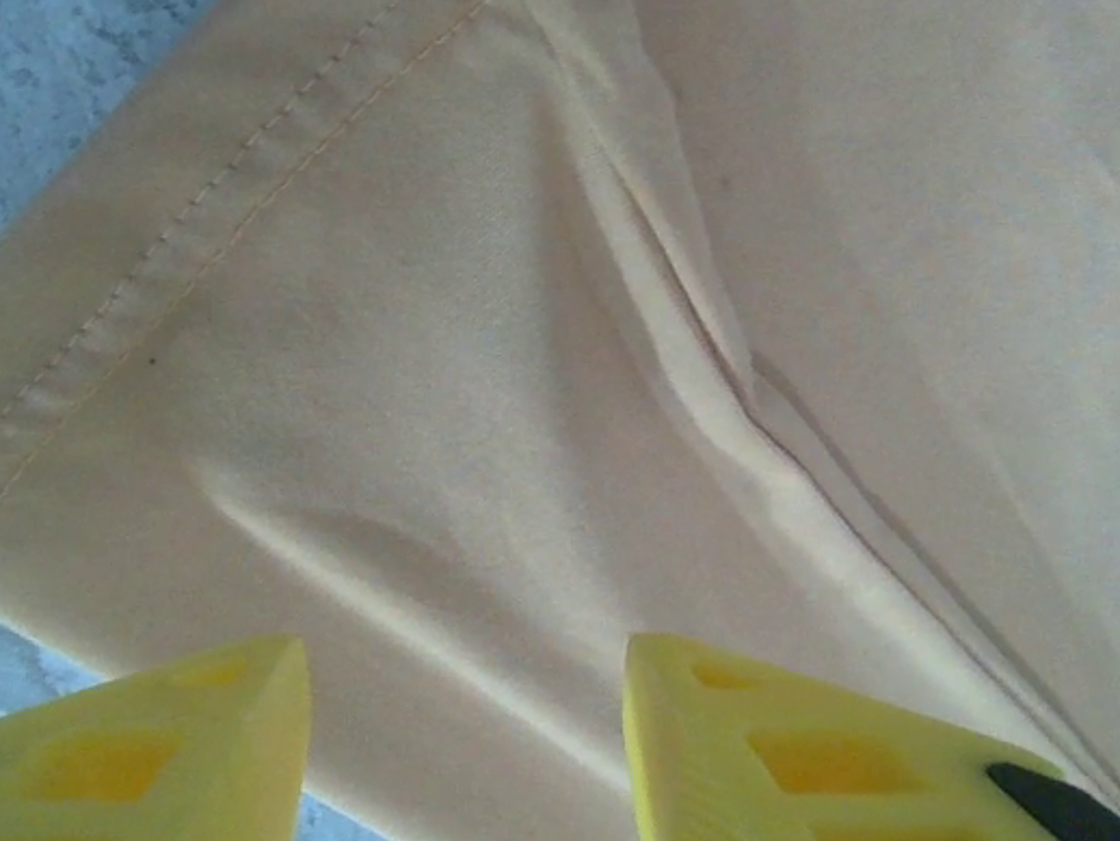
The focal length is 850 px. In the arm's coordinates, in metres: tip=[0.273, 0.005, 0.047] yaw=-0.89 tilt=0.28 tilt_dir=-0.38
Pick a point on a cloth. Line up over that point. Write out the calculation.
Cloth: pixel (608, 251)
Going straight down, the gripper lands at: (410, 535)
Error right in the picture ≈ 0.030 m
Error up in the picture ≈ 0.040 m
Picture right, in the arm's axes = (cos(yaw), sin(yaw)) = (cos(-0.89), sin(-0.89)) = (0.629, -0.777)
Picture up, in the arm's axes = (-sin(yaw), cos(yaw)) = (0.777, 0.629)
Move = error right · picture right + error up · picture up = 0.030 · (0.629, -0.777) + 0.040 · (0.777, 0.629) = (0.050, 0.002) m
Goal = tip + move = (0.273, 0.005) + (0.050, 0.002) = (0.323, 0.007) m
Length of the move = √(0.050² + 0.002²) = 0.050 m
Lined up before moving (within 0.02 m)? 0.050 ≥ 0.02, so no
